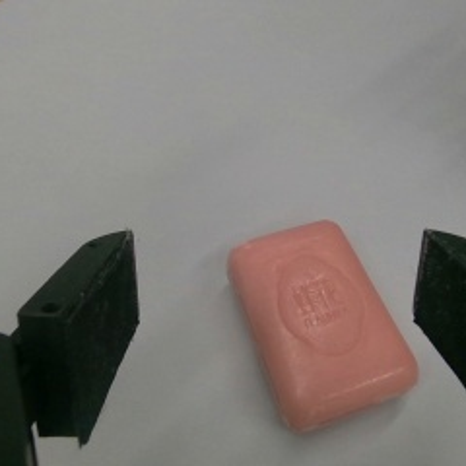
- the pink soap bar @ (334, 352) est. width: 0.052 m.
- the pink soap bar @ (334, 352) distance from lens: 0.153 m.
